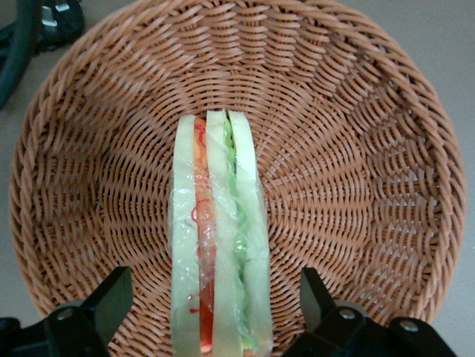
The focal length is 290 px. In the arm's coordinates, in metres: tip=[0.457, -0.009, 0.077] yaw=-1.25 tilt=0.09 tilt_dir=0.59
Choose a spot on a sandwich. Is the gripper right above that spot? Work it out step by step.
Sandwich: at (215, 239)
Where the gripper would land: (218, 274)
Offset right in the image: about 0.001 m
Offset up in the image: about 0.027 m
Image right, in the arm's axes = (cos(yaw), sin(yaw)) = (cos(-1.25), sin(-1.25)) = (0.315, -0.949)
Image up, in the arm's axes = (-sin(yaw), cos(yaw)) = (0.949, 0.315)
Move = offset right * image right + offset up * image up = 0.001 * (0.315, -0.949) + 0.027 * (0.949, 0.315) = (0.026, 0.008) m
New position = tip + move = (0.457, -0.009) + (0.026, 0.008) = (0.483, -0.001) m
Distance to move = sqrt(0.026^2 + 0.008^2) = 0.027 m
Lined up (within 0.02 m)? 0.027 >= 0.02, so no
